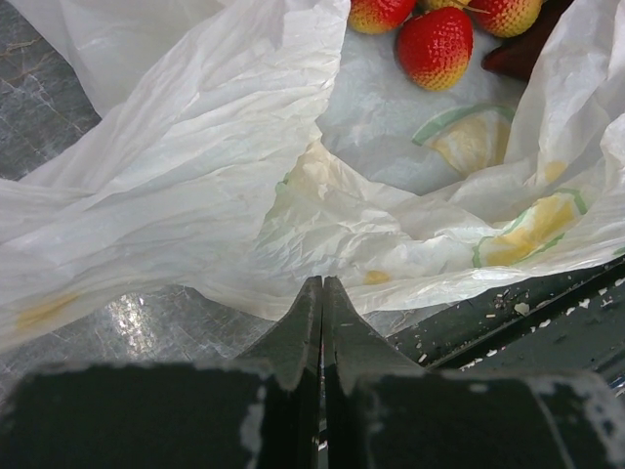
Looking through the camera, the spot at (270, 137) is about 144 millimetres away.
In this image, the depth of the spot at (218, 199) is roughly 144 millimetres.
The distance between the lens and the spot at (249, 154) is 144 millimetres.
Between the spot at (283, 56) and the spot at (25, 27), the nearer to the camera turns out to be the spot at (283, 56).
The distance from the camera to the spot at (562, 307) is 258 millimetres.
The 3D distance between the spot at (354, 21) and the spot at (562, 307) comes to 209 millimetres.
